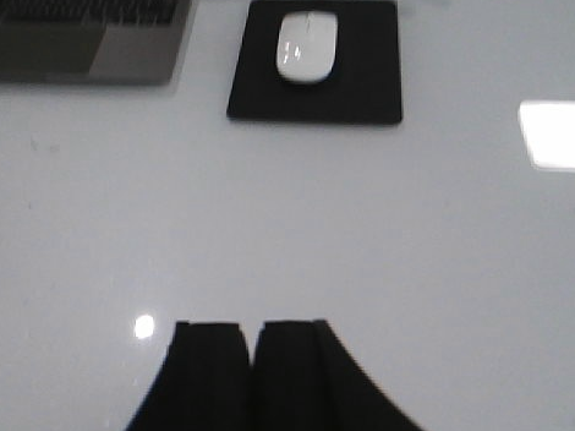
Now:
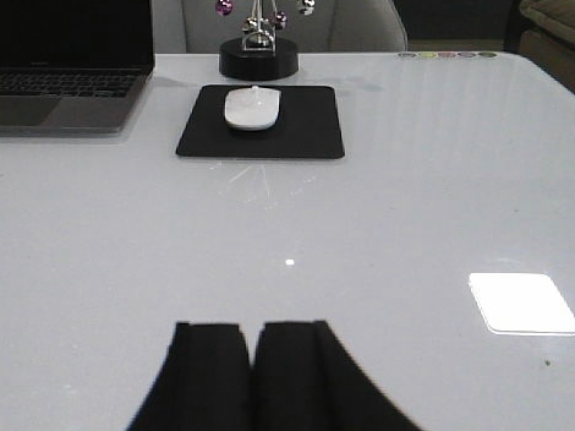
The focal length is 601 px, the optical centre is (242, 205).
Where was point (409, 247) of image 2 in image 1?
[462, 259]
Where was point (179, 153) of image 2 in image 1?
[230, 114]
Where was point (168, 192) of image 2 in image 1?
[221, 174]
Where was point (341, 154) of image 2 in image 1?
[400, 117]
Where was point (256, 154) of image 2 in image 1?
[310, 117]
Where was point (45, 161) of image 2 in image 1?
[97, 124]
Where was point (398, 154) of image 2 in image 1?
[462, 117]
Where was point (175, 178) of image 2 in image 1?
[229, 151]
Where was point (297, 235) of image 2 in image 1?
[351, 239]
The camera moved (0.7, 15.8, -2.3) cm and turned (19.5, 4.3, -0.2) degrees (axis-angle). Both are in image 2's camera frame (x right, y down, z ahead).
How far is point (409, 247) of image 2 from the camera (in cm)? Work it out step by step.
Match in image 1: (462, 259)
Lens distortion: small
Without the rotation = (462, 259) rotated by (-19.5, -4.3, 0.2) degrees = (429, 477)
Parallax in y = 477 - 247 = 230 px
Pixels from centre = 477 - 205 = 272 px
Depth = (focal length * move down - pixels from centre * move ahead) / parallax = (601 * 15.8 - 272 * (-2.3)) / 230 = (9495.8 - (-625.6)) / 230 = 10121.4 / 230 = 44.0 cm
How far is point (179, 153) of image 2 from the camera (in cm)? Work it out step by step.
Match in image 1: (230, 114)
Lens distortion: small
Without the rotation = (230, 114) rotated by (-19.5, -4.3, 0.2) degrees = (184, 321)
Parallax in y = 321 - 153 = 168 px
Pixels from centre = 321 - 205 = 116 px
Depth = (focal length * move down - pixels from centre * move ahead) / parallax = (601 * 15.8 - 116 * (-2.3)) / 168 = (9495.8 - (-266.8)) / 168 = 9762.6 / 168 = 58.1 cm
